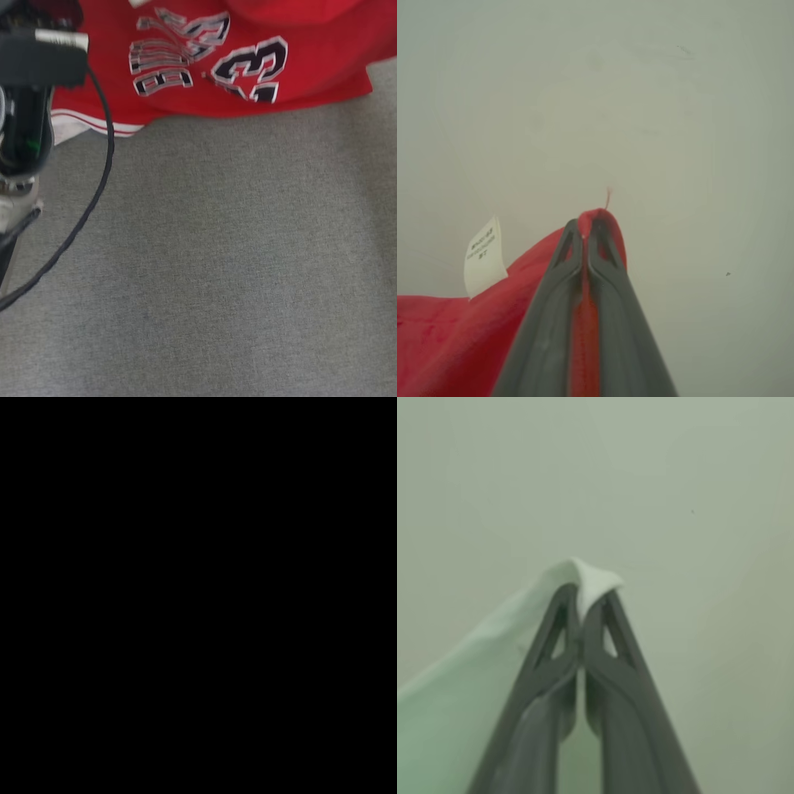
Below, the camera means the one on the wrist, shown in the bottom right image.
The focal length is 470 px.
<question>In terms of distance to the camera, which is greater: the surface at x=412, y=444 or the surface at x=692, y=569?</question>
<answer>I'd go with the surface at x=692, y=569.</answer>
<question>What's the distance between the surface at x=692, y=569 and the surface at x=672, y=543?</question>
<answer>I get 0.056m.</answer>
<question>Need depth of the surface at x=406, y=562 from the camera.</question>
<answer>Roughly 0.400m.</answer>
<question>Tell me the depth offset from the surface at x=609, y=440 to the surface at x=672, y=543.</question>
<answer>0.084m farther.</answer>
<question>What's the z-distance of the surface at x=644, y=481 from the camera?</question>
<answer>That's 0.563m.</answer>
